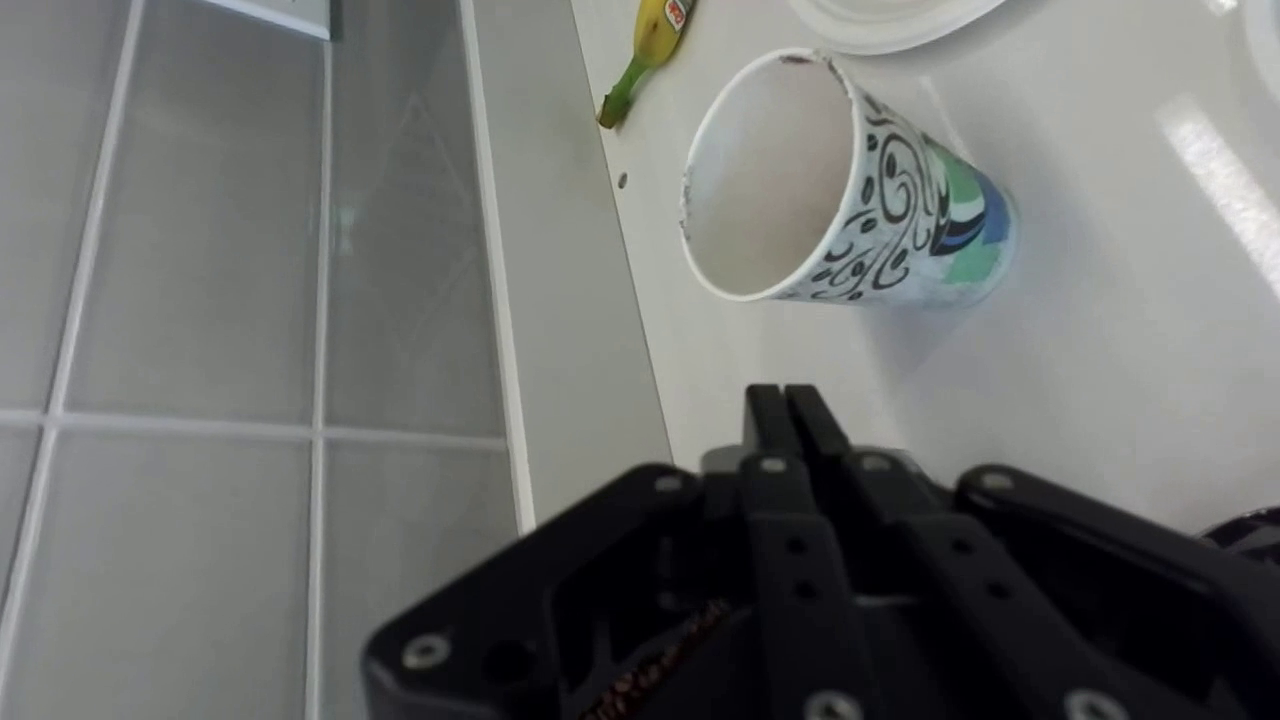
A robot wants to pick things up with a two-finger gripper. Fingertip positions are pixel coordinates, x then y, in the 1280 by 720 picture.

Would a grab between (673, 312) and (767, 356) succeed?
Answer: No

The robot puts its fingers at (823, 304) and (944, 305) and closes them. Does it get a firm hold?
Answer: No

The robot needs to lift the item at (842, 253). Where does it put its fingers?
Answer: [[852, 327], [896, 60]]

